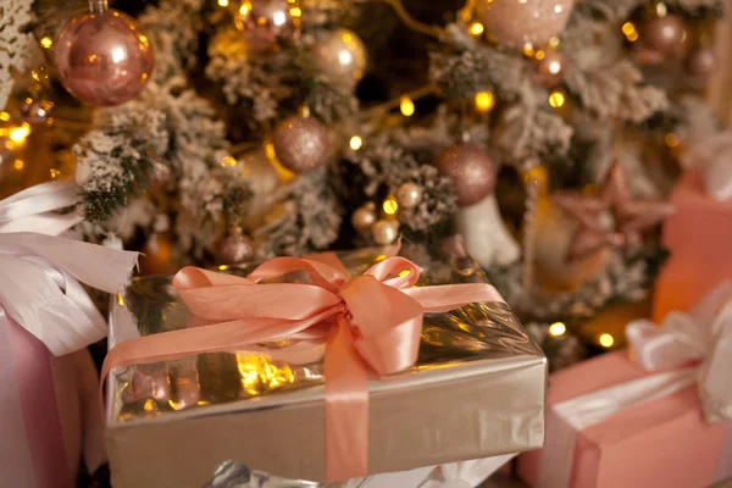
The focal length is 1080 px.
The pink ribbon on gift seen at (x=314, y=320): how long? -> About 281 mm.
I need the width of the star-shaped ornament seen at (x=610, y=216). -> My estimate is 99 mm.
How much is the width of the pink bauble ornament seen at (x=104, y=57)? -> It's about 79 mm across.
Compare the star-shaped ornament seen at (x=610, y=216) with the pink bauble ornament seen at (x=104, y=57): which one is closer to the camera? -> The pink bauble ornament is the nearer one.
